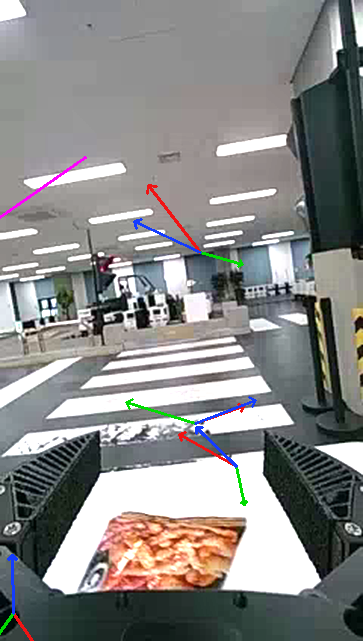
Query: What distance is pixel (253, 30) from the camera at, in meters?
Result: 2.15m
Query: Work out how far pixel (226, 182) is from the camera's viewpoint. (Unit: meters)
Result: 5.27m
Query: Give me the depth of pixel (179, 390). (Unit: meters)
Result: 3.55m
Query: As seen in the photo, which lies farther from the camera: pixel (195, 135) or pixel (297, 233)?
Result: pixel (297, 233)
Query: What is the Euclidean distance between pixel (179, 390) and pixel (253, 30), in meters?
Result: 3.07m
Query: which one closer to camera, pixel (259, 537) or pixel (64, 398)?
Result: pixel (259, 537)
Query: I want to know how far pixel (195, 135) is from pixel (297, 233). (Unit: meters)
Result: 9.82m
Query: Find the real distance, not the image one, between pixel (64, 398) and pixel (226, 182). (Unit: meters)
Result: 4.02m
